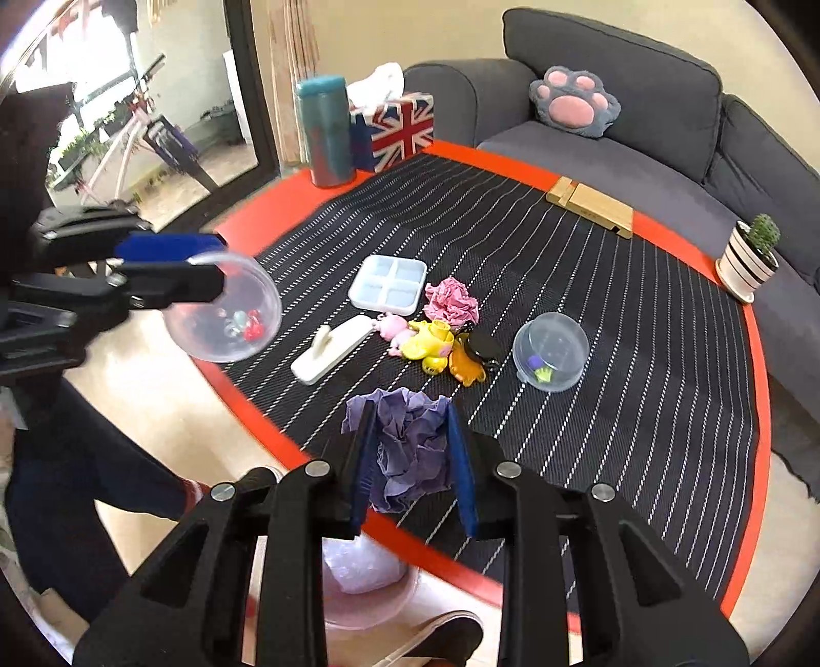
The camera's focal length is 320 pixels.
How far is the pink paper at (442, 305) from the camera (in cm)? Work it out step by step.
Actual size ≈ 3.9 cm
Edges: (423, 311), (472, 297)
Size in the image = √((472 - 423)² + (311 - 297)²) = 51 px
Depth = focal length · actual size / size in the image = 320 · 3.9 / 51 = 24.5 cm
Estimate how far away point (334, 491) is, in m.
0.07
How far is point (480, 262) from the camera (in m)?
0.28
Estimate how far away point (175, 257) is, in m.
0.12
